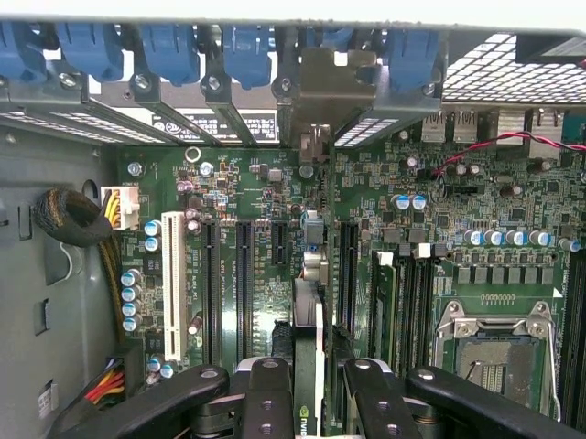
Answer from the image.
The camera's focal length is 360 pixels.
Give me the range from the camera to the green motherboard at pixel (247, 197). 21.4cm.
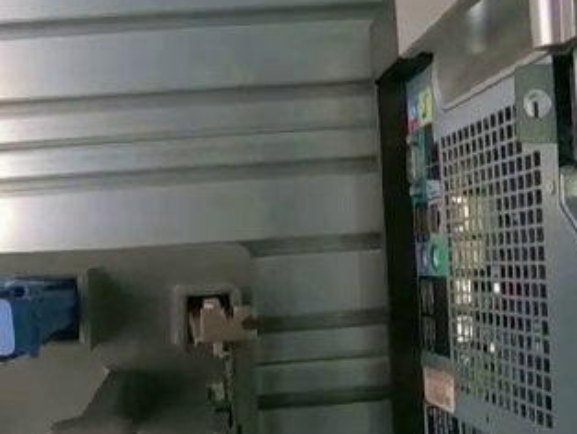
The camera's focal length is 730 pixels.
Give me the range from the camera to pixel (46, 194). 36.3cm.
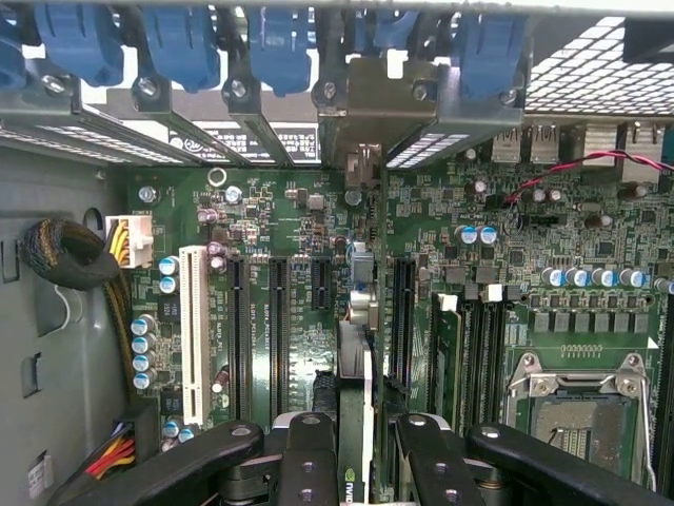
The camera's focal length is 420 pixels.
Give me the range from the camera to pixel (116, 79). 8.8cm.
